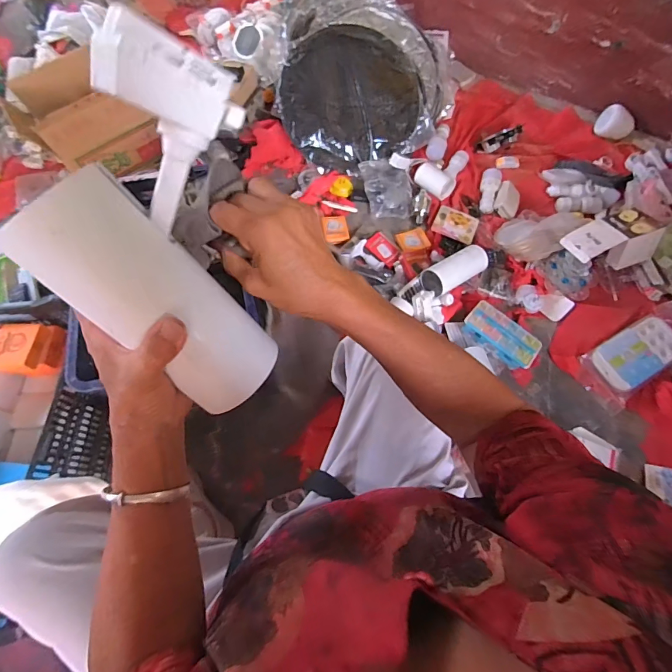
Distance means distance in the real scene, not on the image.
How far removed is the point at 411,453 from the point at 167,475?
317 millimetres

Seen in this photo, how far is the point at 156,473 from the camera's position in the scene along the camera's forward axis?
0.982ft

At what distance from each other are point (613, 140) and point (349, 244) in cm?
101.4

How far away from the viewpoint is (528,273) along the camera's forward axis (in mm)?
1059

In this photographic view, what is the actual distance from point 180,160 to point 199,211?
35mm

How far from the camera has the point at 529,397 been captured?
39.37 inches

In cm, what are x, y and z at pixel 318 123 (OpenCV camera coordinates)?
(-5.3, -64.9, 118.3)

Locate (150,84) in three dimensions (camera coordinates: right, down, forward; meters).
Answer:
(-0.100, -0.135, 0.211)

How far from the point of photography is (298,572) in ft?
0.97

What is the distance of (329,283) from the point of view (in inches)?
11.45

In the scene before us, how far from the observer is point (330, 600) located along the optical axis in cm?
25.2

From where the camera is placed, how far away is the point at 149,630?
28.3 centimetres

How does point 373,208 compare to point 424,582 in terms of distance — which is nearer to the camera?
point 424,582

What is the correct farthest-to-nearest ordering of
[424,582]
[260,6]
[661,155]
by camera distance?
1. [260,6]
2. [661,155]
3. [424,582]

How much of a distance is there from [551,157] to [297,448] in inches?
46.71

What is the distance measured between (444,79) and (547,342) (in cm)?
90.3

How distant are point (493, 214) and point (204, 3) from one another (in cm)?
150.5

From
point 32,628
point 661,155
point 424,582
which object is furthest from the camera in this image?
point 661,155

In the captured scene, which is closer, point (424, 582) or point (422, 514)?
point (424, 582)

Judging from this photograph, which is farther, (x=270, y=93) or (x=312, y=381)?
(x=270, y=93)

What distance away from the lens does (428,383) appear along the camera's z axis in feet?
1.08

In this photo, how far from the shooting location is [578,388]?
994mm

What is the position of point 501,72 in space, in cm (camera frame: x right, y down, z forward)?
(59.2, -94.0, 134.7)
